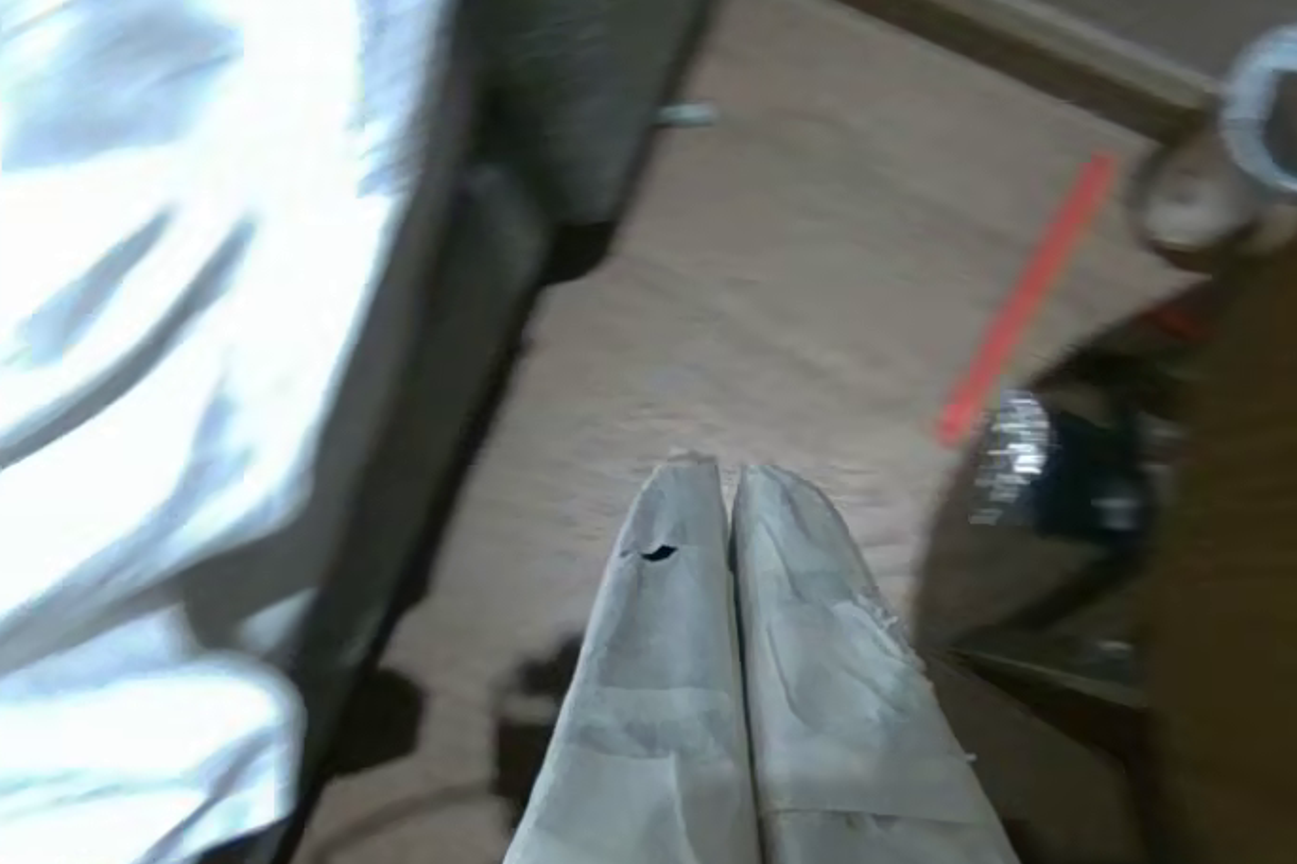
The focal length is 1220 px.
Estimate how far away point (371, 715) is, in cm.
90.8
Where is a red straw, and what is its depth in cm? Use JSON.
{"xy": [1082, 203], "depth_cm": 88.5}
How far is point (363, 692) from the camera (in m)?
0.91
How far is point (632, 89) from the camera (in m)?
0.66
